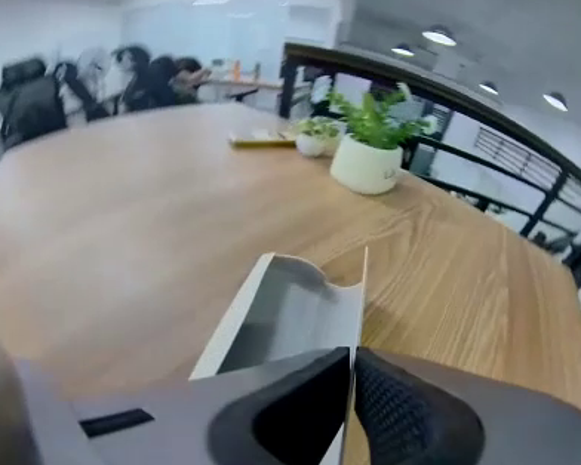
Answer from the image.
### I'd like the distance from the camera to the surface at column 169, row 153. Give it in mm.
The distance from the camera to the surface at column 169, row 153 is 403 mm.

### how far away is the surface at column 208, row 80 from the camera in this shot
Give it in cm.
The distance from the camera to the surface at column 208, row 80 is 168.2 cm.

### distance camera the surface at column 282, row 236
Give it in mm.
The surface at column 282, row 236 has a depth from the camera of 247 mm.

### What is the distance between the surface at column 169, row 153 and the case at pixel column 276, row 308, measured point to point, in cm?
The estimated distance from the case at pixel column 276, row 308 to the surface at column 169, row 153 is 37.1 cm.

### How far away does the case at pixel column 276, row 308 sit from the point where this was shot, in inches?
The estimated depth of the case at pixel column 276, row 308 from the camera is 7.0 in.

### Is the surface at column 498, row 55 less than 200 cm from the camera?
No.

